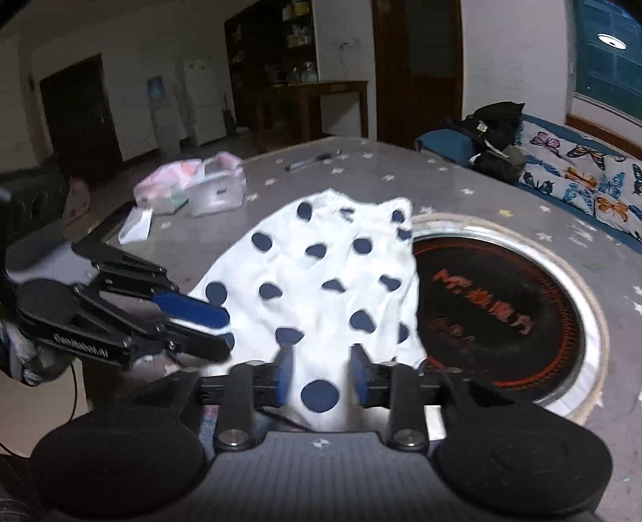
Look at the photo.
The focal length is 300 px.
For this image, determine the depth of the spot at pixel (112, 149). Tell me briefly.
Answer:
335 centimeters.
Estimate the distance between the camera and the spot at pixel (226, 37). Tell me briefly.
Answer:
Its depth is about 345 centimeters.
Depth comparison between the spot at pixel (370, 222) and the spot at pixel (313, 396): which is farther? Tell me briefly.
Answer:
It would be the spot at pixel (370, 222).
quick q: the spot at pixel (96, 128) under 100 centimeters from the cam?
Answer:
No.
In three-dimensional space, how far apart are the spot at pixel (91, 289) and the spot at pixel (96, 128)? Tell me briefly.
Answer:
It comes to 476 centimeters.
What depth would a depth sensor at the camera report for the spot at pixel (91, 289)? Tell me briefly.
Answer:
Maybe 16 centimeters.
